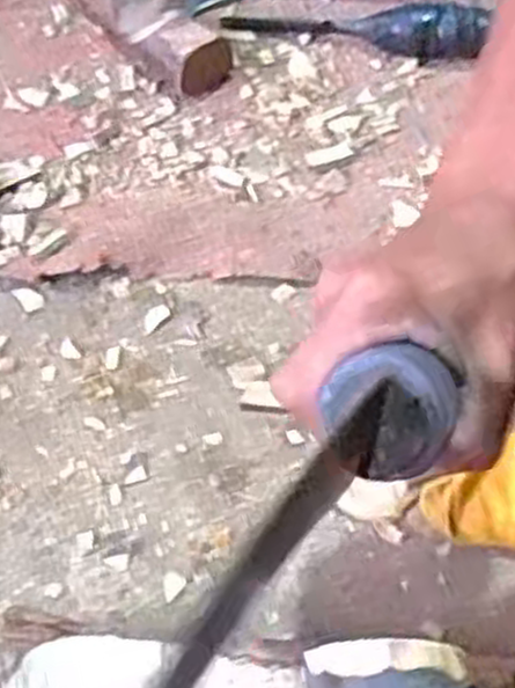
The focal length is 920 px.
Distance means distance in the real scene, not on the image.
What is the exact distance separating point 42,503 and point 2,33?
0.385m

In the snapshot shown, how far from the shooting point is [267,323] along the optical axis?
1.830 feet

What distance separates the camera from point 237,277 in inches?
22.44

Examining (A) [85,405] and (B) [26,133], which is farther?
(B) [26,133]

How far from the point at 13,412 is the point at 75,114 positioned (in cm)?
23.1

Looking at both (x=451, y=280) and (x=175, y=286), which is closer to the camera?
(x=451, y=280)

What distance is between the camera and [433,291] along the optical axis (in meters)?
0.316

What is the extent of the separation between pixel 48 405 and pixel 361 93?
1.027ft

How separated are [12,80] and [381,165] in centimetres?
27.7

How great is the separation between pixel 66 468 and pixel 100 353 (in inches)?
2.93

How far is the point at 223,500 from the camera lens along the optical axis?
1.655ft

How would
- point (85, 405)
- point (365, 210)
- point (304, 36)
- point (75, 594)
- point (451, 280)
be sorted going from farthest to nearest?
1. point (304, 36)
2. point (365, 210)
3. point (85, 405)
4. point (75, 594)
5. point (451, 280)

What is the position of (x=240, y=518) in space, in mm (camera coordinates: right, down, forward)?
(-11, 91, 499)

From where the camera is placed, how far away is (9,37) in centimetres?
67.9

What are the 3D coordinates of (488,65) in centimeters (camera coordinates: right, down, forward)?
(8.6, -10.5, 35.1)

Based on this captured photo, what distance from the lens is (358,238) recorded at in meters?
0.587

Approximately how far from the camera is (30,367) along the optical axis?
54.0 cm

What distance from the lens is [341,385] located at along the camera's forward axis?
30.0 cm

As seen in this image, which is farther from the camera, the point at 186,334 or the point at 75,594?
the point at 186,334

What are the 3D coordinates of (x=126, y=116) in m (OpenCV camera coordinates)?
(-0.092, -0.161, 0.630)

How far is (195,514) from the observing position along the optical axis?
0.500 m

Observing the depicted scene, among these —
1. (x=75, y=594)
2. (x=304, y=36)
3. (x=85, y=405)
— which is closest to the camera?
(x=75, y=594)

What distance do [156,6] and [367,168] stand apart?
202 mm
